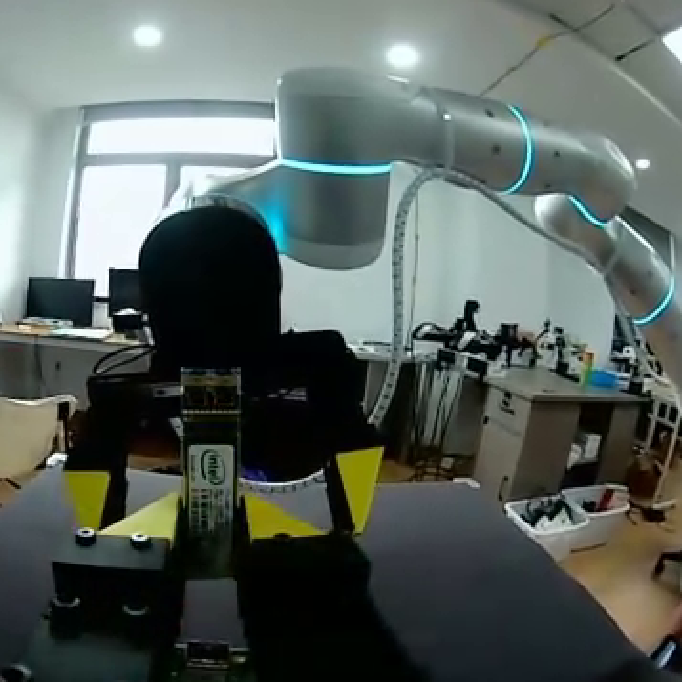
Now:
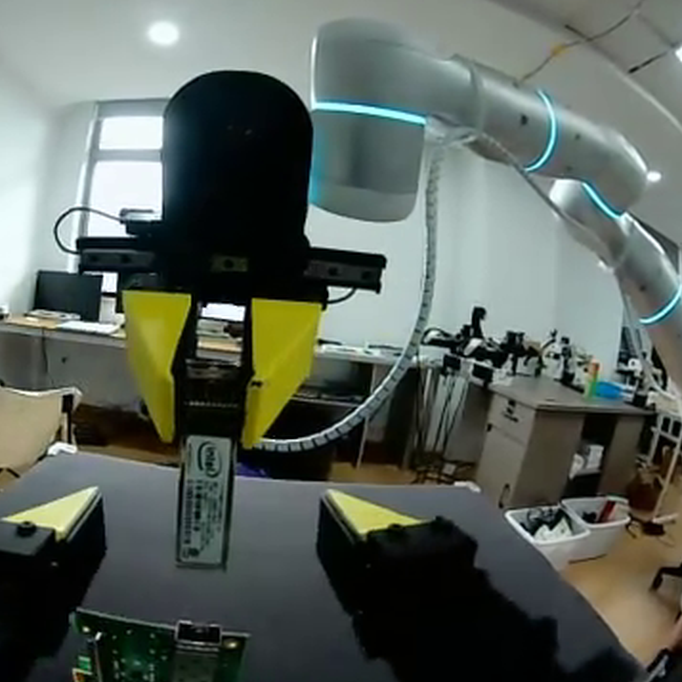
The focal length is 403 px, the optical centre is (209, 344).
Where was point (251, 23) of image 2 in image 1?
[235, 24]
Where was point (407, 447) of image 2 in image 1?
[404, 443]
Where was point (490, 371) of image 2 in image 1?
[484, 364]
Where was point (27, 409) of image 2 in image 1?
[23, 419]
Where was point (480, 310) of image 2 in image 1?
[473, 303]
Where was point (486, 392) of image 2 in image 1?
[481, 385]
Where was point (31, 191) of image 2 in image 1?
[19, 198]
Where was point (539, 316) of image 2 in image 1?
[532, 305]
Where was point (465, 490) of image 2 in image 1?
[464, 487]
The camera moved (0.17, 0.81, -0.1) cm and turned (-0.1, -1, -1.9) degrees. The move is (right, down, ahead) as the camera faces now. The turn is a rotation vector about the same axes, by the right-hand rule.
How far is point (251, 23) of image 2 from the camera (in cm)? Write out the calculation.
Same point in image 1: (235, 24)
Lens distortion: too large to triangulate
Estimated depth ≈ 172.8 cm
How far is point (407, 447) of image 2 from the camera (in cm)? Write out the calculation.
Same point in image 1: (404, 443)
Lens distortion: too large to triangulate
Estimated depth ≈ 245.8 cm
